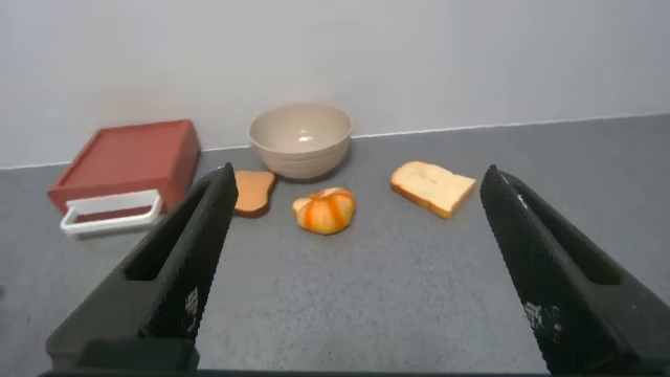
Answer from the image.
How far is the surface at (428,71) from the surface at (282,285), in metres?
around 0.530 m
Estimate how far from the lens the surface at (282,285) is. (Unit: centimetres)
around 48.3 cm
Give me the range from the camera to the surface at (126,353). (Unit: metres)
around 0.060 m
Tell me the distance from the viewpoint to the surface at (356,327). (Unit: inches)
around 16.9 in
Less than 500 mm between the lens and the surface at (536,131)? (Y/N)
N
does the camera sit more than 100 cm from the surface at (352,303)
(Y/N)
N
